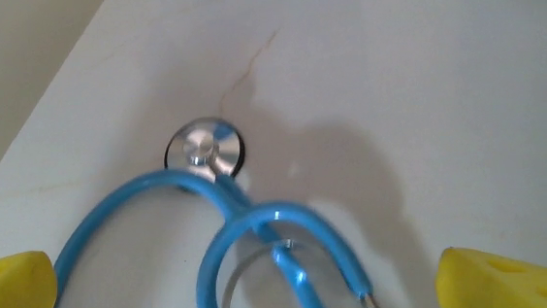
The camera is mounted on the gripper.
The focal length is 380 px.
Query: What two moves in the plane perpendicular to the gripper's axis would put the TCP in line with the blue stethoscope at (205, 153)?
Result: Left: 2.0 centimetres; down: 3.0 centimetres.
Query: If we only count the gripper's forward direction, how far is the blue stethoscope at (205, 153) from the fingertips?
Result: 11.1 centimetres.
